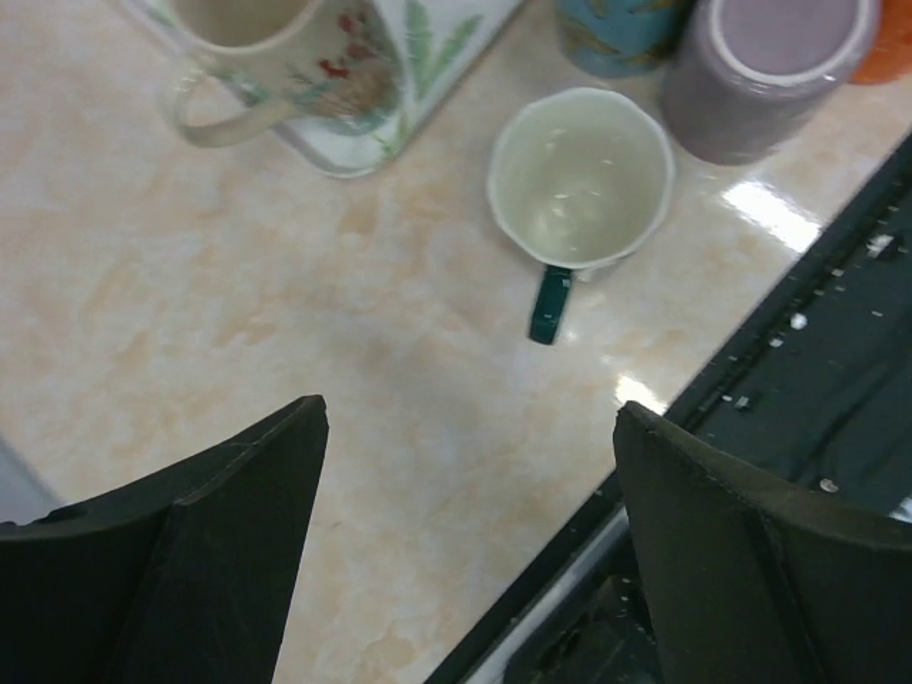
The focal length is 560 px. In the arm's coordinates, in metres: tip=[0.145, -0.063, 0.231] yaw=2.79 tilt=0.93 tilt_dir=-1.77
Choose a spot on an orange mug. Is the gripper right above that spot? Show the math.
Orange mug: pixel (888, 60)
Spot straight below the gripper: (539, 386)
Gap right in the picture ≈ 0.200 m
Gap up in the picture ≈ 0.184 m
Picture right, in the arm's axes = (cos(yaw), sin(yaw)) = (cos(2.79), sin(2.79)) = (-0.939, 0.344)
Picture up, in the arm's axes = (-sin(yaw), cos(yaw)) = (-0.344, -0.939)
Move = gap right · picture right + gap up · picture up = 0.200 · (-0.939, 0.344) + 0.184 · (-0.344, -0.939) = (-0.251, -0.104) m
Goal = tip + move = (0.145, -0.063) + (-0.251, -0.104) = (-0.106, -0.167) m
Length of the move = √((-0.251)² + (-0.104)²) = 0.272 m
Lined up (within 0.02 m)? 0.272 ≥ 0.02, so no
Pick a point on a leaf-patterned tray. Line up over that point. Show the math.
Leaf-patterned tray: pixel (438, 34)
Spot straight below the gripper: (539, 386)
Gap right in the picture ≈ -0.065 m
Gap up in the picture ≈ 0.240 m
Picture right, in the arm's axes = (cos(yaw), sin(yaw)) = (cos(2.79), sin(2.79)) = (-0.939, 0.344)
Picture up, in the arm's axes = (-sin(yaw), cos(yaw)) = (-0.344, -0.939)
Move = gap right · picture right + gap up · picture up = -0.065 · (-0.939, 0.344) + 0.240 · (-0.344, -0.939) = (-0.022, -0.248) m
Goal = tip + move = (0.145, -0.063) + (-0.022, -0.248) = (0.123, -0.311) m
Length of the move = √((-0.022)² + (-0.248)²) = 0.249 m
Lined up already (within 0.02 m)? 0.249 ≥ 0.02, so no
